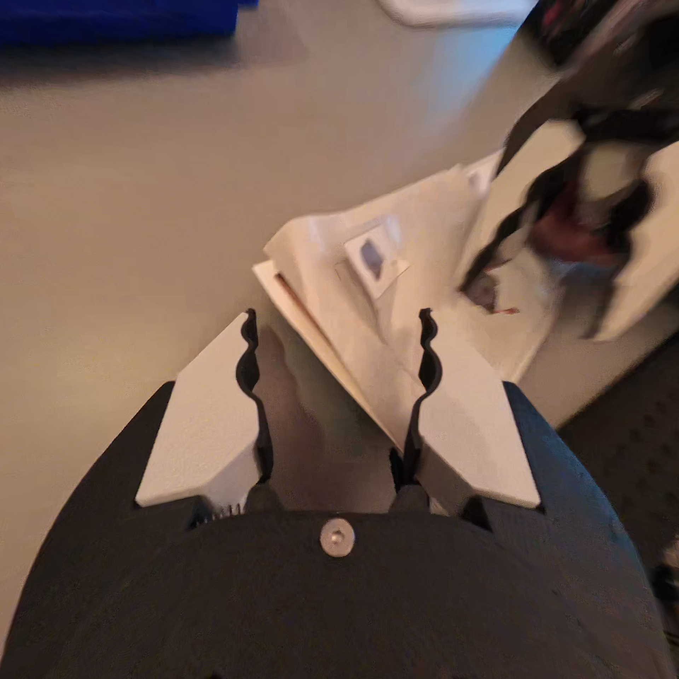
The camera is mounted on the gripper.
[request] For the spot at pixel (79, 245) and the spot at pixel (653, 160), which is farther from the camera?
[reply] It would be the spot at pixel (79, 245).
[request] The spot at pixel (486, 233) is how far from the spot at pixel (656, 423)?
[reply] About 0.209m, straight-line.
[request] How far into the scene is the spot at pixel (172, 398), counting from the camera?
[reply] About 0.082m.
